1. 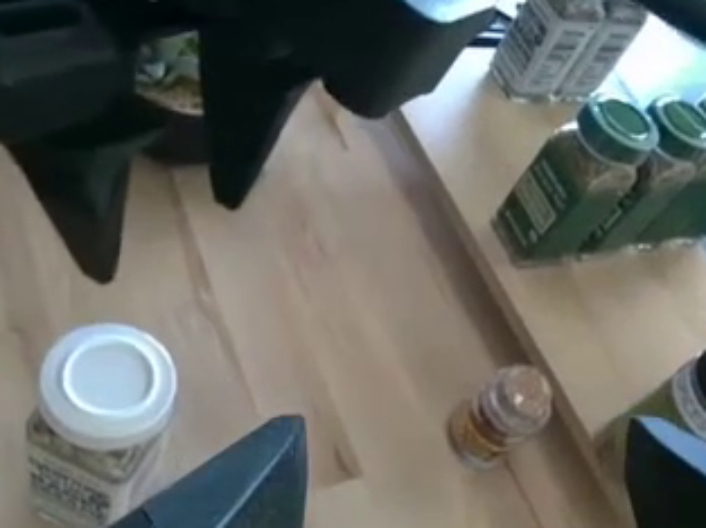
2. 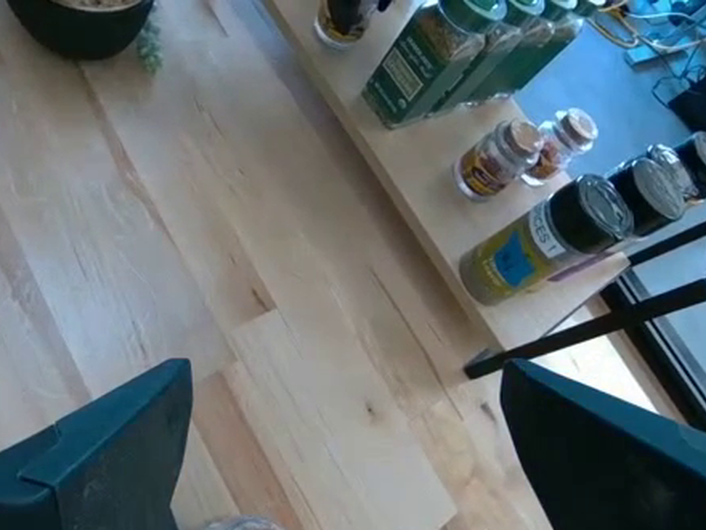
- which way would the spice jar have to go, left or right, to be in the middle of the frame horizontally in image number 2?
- left
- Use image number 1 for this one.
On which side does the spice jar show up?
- left
